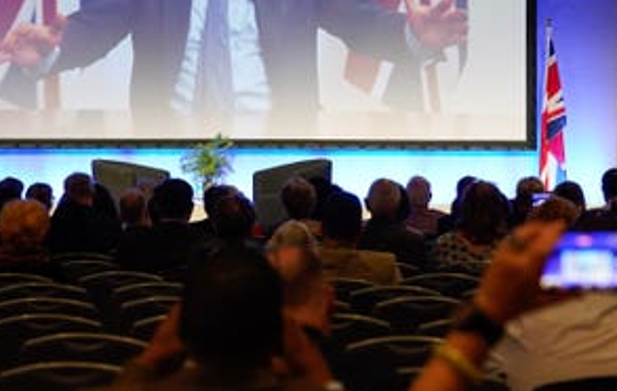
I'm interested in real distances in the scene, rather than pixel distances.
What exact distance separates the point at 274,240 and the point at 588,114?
11884 millimetres

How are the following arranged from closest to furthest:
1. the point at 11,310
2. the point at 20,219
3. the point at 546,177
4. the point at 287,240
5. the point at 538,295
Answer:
the point at 538,295 < the point at 287,240 < the point at 11,310 < the point at 20,219 < the point at 546,177

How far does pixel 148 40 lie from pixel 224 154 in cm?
136

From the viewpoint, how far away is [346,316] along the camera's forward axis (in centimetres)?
553

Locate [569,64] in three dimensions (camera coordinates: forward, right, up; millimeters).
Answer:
(16646, 2671, 1349)

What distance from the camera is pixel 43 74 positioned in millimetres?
15852

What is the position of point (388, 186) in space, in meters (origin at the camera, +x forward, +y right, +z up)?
(8.59, 0.42, 0.05)

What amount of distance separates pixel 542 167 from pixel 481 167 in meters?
1.35

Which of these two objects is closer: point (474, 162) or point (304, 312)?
point (304, 312)

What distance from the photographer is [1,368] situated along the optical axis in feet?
16.8

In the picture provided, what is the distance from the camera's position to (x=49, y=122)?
1583 centimetres

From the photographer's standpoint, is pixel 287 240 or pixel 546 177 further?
pixel 546 177

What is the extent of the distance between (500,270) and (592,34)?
14.7 m

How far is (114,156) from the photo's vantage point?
1607 centimetres

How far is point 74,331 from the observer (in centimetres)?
547

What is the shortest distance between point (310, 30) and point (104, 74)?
208 cm

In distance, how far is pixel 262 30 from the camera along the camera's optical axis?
623 inches

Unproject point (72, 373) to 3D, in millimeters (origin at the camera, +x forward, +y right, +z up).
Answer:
(4380, -637, -481)

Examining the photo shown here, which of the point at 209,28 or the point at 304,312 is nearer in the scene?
the point at 304,312

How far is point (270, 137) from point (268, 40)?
37.4 inches

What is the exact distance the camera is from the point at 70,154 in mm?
16085

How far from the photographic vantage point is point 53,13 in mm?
15846

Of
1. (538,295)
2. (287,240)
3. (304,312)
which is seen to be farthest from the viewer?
(287,240)
